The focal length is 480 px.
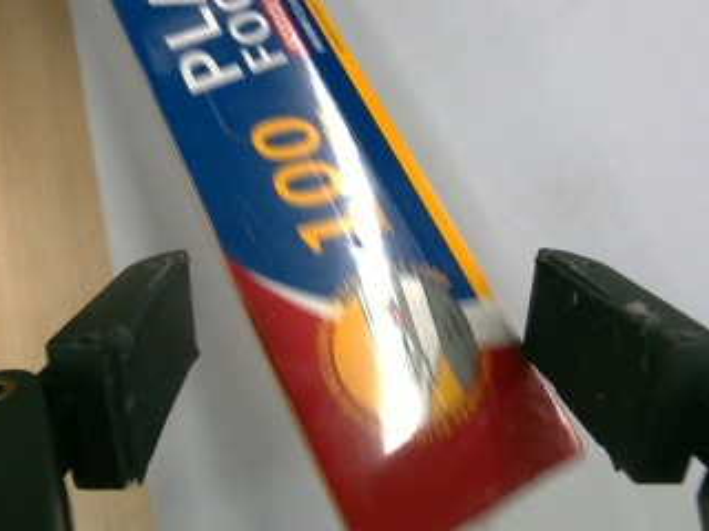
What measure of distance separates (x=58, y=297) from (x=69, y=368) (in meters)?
0.174

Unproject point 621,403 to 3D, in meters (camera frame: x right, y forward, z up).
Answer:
(0.042, 0.078, -0.022)

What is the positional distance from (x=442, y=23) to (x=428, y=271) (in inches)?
8.23

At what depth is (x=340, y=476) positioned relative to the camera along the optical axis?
96mm

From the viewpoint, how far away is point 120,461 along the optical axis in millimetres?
68

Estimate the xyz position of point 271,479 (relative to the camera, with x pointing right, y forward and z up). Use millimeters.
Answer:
(-31, 178, -80)

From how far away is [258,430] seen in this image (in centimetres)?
18.4

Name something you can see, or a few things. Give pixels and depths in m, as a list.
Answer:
- box [331,189]: 0.111 m

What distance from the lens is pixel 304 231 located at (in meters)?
0.106

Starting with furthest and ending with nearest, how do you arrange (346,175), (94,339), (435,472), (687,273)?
(687,273)
(346,175)
(435,472)
(94,339)

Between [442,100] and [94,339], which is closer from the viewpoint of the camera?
[94,339]

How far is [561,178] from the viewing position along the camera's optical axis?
0.767 feet

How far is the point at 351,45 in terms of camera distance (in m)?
0.253

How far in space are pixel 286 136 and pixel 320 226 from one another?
1.04 inches

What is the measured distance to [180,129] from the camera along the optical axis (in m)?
0.117

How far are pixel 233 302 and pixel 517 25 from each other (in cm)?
21.3

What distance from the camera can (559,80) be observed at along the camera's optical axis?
0.833 ft

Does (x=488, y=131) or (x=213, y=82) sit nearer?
(x=213, y=82)
